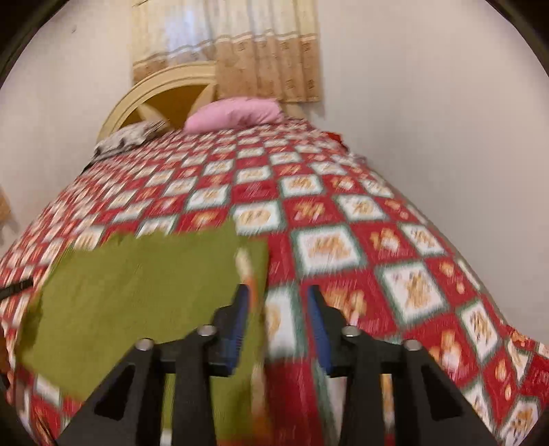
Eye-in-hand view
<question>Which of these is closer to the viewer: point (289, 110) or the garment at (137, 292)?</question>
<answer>The closer one is the garment at (137, 292).</answer>
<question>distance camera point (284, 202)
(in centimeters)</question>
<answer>It's roughly 37.0 cm from the lens.</answer>
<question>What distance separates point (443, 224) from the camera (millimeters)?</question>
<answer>About 1030 mm from the camera.</answer>
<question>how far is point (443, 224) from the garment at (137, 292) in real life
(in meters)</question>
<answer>Estimated: 1.491 m.</answer>
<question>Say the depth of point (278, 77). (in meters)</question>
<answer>Somewhere near 1.239 m.</answer>
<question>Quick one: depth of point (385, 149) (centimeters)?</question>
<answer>Point (385, 149) sits about 148.4 cm away.</answer>
